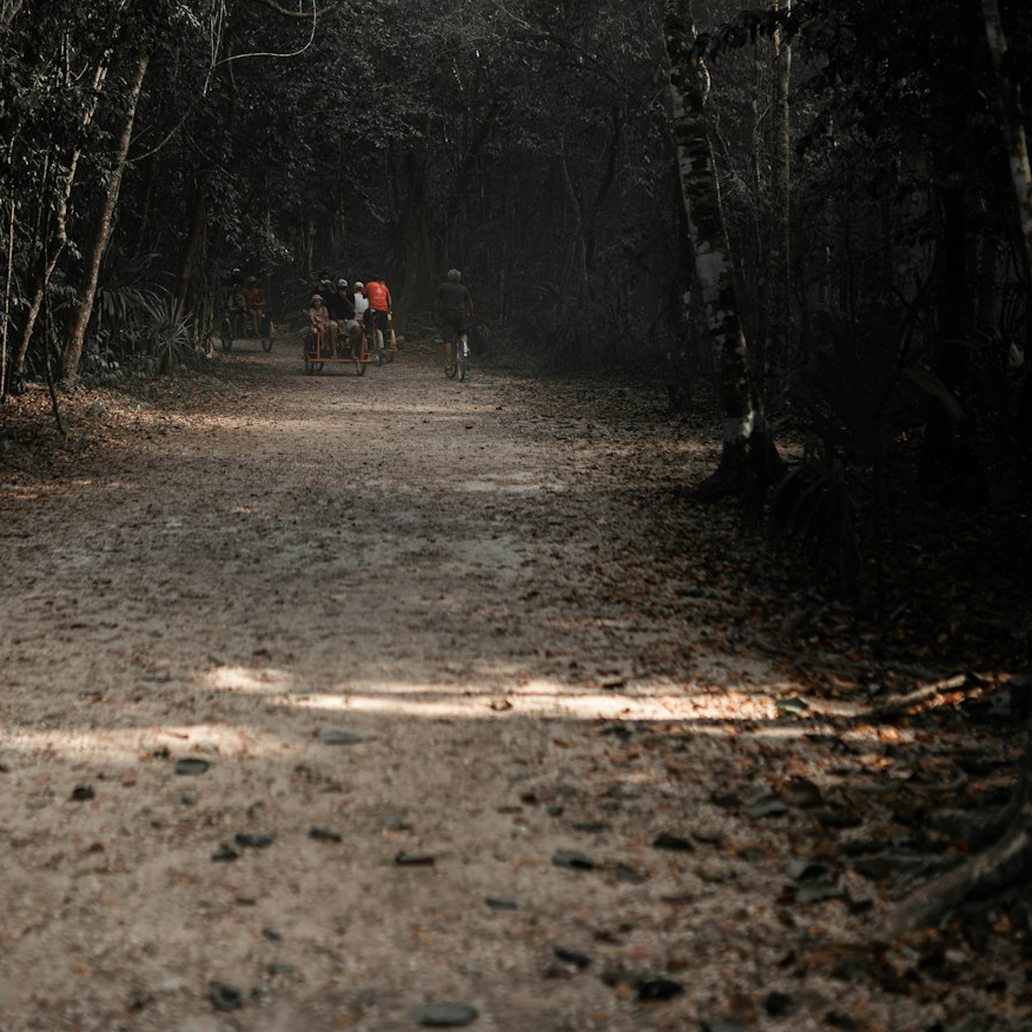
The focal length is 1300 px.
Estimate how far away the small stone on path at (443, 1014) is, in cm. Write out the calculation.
Edges: (416, 1014), (478, 1014)
Actual span ≈ 15.6 cm
Span in pixels = 478 − 416 = 62 px
Depth = focal length × actual span / span in pixels = 1300 × 15.6 / 62 = 327.1 cm
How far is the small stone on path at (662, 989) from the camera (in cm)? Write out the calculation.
Edges: (635, 989), (684, 989)
Actual span ≈ 12.6 cm
Span in pixels = 684 − 635 = 49 px
Depth = focal length × actual span / span in pixels = 1300 × 12.6 / 49 = 334.3 cm
